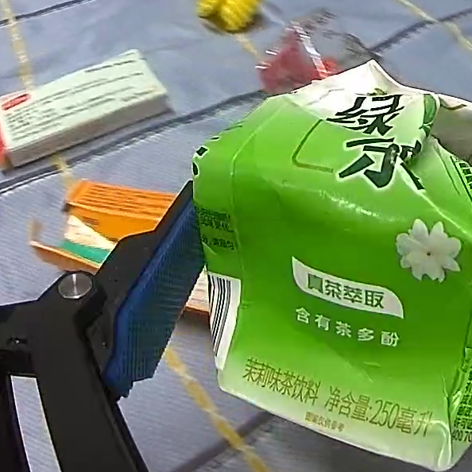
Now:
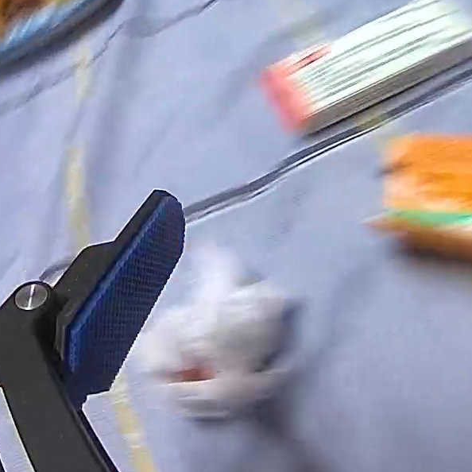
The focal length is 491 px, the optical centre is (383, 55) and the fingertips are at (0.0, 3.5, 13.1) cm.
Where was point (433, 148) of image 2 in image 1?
[98, 194]
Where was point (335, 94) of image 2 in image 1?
[30, 136]
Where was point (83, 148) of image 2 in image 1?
out of view
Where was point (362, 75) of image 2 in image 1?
[55, 121]
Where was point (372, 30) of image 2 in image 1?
[72, 81]
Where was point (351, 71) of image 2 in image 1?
[47, 116]
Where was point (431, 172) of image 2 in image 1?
[93, 215]
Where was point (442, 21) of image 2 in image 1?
[128, 80]
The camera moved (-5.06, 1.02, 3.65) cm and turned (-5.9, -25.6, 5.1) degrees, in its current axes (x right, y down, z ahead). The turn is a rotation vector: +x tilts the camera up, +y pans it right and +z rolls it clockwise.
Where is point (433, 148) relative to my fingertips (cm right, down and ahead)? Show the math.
In image 1: (98, 194)
Lens distortion: too large to triangulate
Estimated depth ≈ 20.1 cm
Right of the camera = (x - centre x) × depth / focal length = (433 - 383) × 20.1 / 491 = 2.0 cm
Down from the camera = (y - centre y) × depth / focal length = (148 - 55) × 20.1 / 491 = 3.8 cm
From the fingertips = (right, down, depth) - fingertips = (2.0, 3.8, 20.1) - (0.0, 3.5, 13.1) = (2.0, 0.3, 7.0) cm
If I closed now, would that point be between the fingertips? no
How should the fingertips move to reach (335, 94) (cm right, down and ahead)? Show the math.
In image 1: (30, 136)
Lens distortion: too large to triangulate
Estimated depth ≈ 22.9 cm
Right of the camera = (x - centre x) × depth / focal length = (335 - 383) × 22.9 / 491 = -2.2 cm
Down from the camera = (y - centre y) × depth / focal length = (94 - 55) × 22.9 / 491 = 1.8 cm
From the fingertips = (right, down, depth) - fingertips = (-2.2, 1.8, 22.9) - (0.0, 3.5, 13.1) = (-2.2, -1.7, 9.8) cm
If I closed now, would that point be between the fingertips? no
